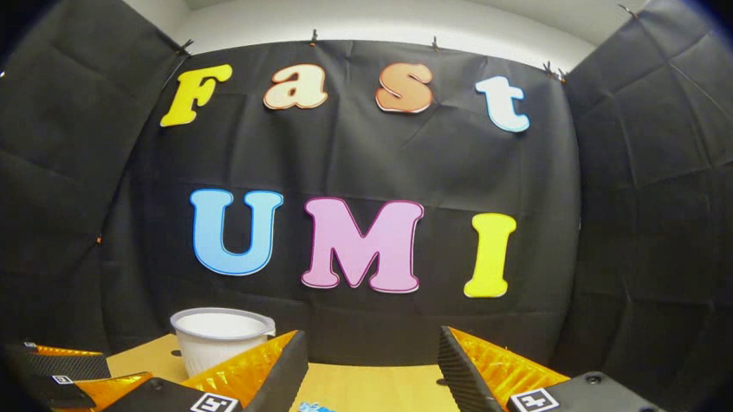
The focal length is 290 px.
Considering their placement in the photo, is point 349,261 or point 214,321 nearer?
point 214,321

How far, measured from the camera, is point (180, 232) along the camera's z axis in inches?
30.57

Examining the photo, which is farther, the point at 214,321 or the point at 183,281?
the point at 183,281

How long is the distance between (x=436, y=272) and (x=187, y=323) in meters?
0.717

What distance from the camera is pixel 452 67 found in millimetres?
920

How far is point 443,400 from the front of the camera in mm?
552

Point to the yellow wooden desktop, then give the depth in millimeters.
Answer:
[408,411], 504 millimeters

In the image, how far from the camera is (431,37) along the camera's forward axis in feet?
3.172

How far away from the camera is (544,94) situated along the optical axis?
0.916 metres

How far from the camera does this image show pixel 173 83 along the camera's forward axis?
0.816 meters

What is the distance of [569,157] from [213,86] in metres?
1.392

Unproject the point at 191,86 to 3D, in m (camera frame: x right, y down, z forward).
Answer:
(-0.672, -0.538, 0.822)

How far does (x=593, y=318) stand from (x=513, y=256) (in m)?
0.434

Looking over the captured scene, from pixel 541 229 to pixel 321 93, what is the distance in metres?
0.939

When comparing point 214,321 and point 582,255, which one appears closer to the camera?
point 214,321

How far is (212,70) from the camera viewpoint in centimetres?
84.1

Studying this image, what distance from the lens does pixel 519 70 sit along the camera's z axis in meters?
0.938

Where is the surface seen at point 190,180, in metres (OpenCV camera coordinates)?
(-0.592, -0.105, 0.794)
